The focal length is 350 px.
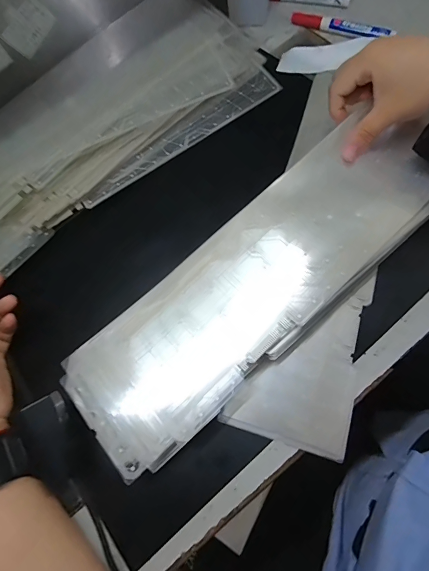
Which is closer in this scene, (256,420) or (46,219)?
(256,420)

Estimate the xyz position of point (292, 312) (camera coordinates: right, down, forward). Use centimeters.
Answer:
(6.9, 2.4, 30.3)

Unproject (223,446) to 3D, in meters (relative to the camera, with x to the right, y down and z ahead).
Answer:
(0.008, 0.143, 0.313)

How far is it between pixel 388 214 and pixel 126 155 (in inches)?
11.67

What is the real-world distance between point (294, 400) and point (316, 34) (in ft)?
1.593

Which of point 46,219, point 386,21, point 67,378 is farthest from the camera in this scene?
point 386,21

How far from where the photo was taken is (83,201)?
0.398m

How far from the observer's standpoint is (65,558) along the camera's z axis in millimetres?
274

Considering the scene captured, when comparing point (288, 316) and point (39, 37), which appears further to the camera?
point (39, 37)

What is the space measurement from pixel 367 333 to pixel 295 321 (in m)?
0.078

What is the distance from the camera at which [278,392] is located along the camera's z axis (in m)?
0.317

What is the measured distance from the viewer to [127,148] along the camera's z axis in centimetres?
40.4

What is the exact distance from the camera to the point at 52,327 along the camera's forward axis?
428 millimetres

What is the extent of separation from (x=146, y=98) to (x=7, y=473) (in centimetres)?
38.3

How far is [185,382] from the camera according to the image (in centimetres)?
30.6

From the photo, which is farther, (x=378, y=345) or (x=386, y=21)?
(x=386, y=21)

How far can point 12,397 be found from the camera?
330mm

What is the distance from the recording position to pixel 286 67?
44.7 centimetres

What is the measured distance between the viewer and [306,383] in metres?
0.315

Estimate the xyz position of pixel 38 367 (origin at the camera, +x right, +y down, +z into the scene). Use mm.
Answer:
(-194, 91, 392)

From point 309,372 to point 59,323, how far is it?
306 mm

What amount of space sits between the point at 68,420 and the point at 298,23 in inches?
22.41

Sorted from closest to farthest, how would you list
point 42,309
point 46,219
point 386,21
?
1. point 46,219
2. point 42,309
3. point 386,21
